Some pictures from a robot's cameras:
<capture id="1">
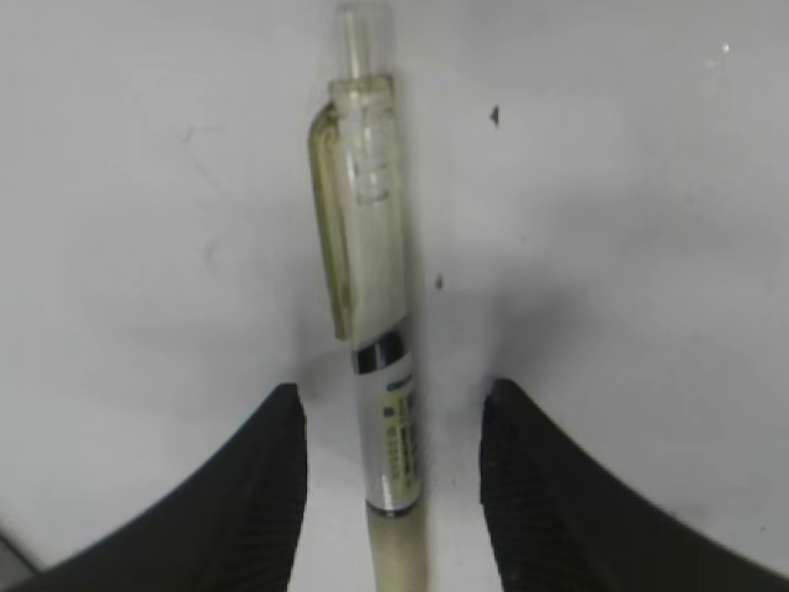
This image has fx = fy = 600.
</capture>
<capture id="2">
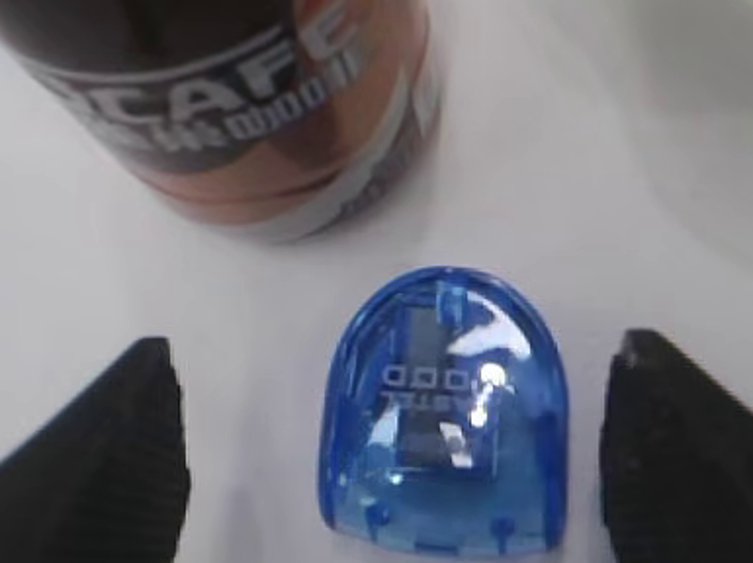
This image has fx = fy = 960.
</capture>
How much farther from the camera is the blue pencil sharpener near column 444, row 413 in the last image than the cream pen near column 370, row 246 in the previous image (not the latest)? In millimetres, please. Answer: 35 millimeters
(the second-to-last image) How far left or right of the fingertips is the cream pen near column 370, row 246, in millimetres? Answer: left 4 millimeters
